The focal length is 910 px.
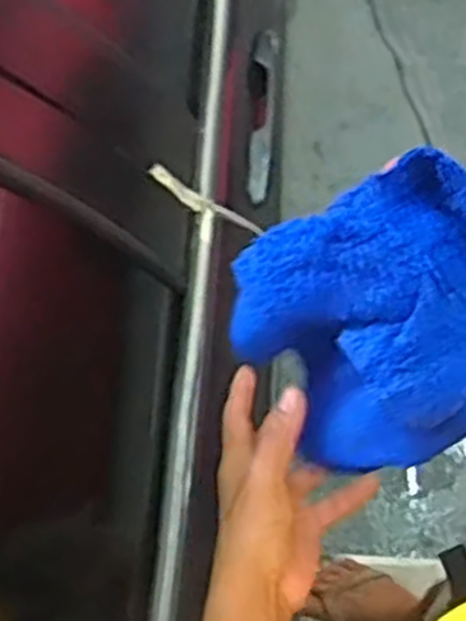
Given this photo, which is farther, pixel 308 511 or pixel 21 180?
pixel 21 180

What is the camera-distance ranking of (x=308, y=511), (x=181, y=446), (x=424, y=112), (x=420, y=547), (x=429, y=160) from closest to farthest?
(x=429, y=160), (x=308, y=511), (x=181, y=446), (x=420, y=547), (x=424, y=112)

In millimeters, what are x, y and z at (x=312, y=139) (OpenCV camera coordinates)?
(186, -397, 2177)

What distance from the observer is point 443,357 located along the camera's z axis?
0.43 m

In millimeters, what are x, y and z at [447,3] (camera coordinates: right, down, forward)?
(525, -746, 2303)

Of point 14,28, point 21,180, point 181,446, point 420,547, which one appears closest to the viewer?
point 21,180

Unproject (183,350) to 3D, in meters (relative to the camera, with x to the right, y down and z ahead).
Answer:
(-0.050, 0.040, 0.919)

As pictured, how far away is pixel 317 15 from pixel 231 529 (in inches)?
75.79

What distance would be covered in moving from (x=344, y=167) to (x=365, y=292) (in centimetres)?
170.7

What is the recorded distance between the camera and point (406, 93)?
7.264ft

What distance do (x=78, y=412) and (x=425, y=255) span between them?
0.79 meters

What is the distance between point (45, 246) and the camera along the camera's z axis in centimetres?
115.0

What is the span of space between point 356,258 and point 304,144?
1.77 m

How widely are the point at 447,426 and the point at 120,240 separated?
0.45 meters

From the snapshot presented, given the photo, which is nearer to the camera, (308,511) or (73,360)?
(308,511)

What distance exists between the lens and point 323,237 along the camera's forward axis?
0.45 meters

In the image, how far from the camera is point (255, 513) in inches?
21.12

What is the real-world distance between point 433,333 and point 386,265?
39mm

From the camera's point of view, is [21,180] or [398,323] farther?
[21,180]

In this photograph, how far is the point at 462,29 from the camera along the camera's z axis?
2.28 metres

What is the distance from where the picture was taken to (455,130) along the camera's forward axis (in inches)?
86.95

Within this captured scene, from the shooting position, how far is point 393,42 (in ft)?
7.41

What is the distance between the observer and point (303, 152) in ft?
7.11
